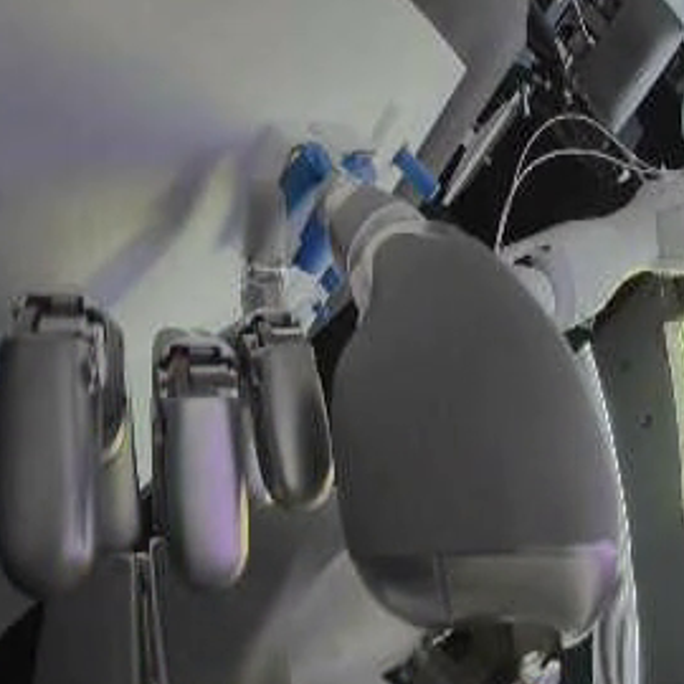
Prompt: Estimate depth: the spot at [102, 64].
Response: Close to 5.3 centimetres.

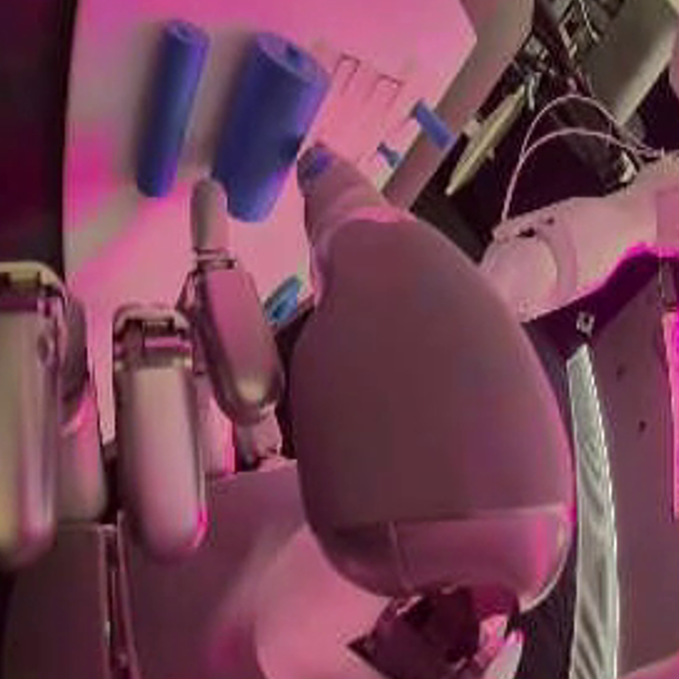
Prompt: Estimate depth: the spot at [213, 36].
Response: Close to 8.7 centimetres.

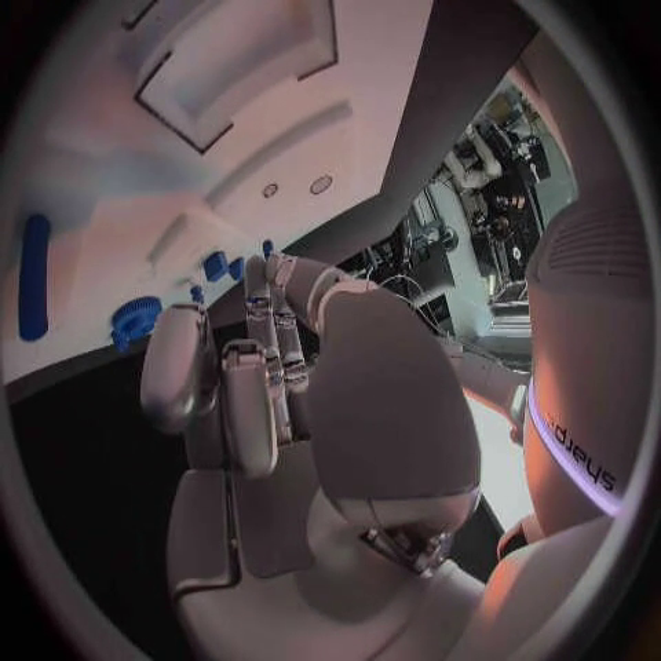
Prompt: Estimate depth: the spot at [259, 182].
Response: Close to 11.3 centimetres.

